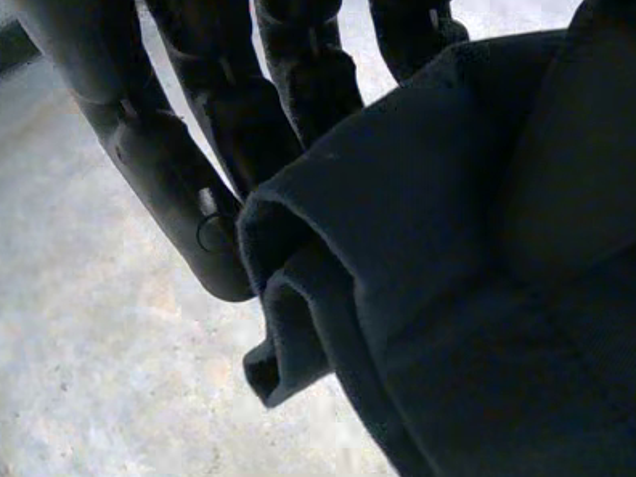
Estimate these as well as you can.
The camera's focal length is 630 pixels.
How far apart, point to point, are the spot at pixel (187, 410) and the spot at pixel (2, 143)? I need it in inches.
21.6 inches
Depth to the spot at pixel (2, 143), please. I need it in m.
0.975 meters
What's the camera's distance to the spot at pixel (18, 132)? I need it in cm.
97.9 centimeters
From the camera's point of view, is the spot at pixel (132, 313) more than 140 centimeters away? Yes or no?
no
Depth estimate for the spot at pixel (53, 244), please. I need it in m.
0.838 meters
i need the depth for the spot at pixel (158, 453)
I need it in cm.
63.7 centimeters
